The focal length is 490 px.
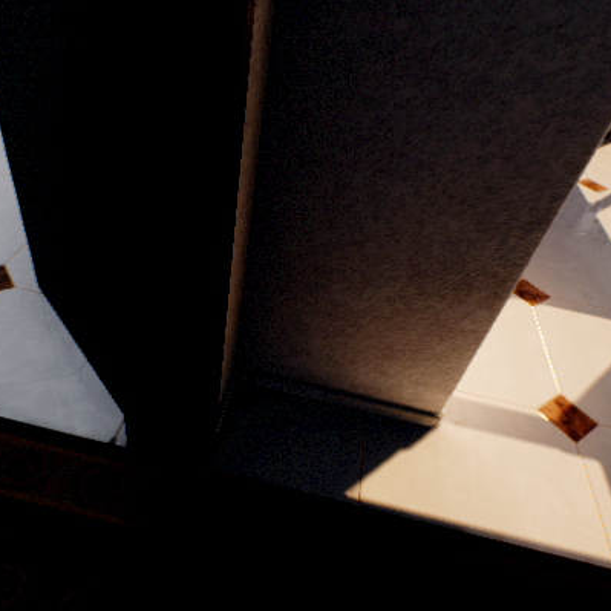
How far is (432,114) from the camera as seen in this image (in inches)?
41.7

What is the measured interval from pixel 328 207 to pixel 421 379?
0.67 metres

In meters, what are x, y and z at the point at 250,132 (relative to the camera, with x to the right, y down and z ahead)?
(-0.12, -0.36, 1.02)

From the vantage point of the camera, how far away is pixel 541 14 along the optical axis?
92 cm

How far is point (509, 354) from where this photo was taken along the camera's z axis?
2.05 meters

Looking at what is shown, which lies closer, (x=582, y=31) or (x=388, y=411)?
(x=582, y=31)

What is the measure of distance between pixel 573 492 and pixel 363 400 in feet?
2.36

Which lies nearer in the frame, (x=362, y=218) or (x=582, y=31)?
(x=582, y=31)

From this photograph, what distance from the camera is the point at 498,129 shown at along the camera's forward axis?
41.8 inches

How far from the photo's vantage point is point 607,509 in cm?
158

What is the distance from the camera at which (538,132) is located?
41.5 inches

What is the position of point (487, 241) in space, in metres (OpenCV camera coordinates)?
(0.45, -0.16, 1.23)

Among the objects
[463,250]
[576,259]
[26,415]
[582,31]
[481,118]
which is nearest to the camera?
[582,31]

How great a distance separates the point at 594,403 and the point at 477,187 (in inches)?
48.7

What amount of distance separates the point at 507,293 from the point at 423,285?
217 mm

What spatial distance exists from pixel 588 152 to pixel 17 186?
1597mm

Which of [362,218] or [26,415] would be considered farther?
[26,415]

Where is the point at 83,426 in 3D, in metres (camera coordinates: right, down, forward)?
(-0.68, 0.37, 1.46)

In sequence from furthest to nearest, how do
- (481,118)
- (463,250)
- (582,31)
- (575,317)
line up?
(575,317) > (463,250) > (481,118) > (582,31)

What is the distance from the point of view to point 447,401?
1.80 meters

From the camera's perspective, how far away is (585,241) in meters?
2.91

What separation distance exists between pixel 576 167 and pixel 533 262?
5.46 feet

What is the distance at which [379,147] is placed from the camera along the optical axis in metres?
1.12
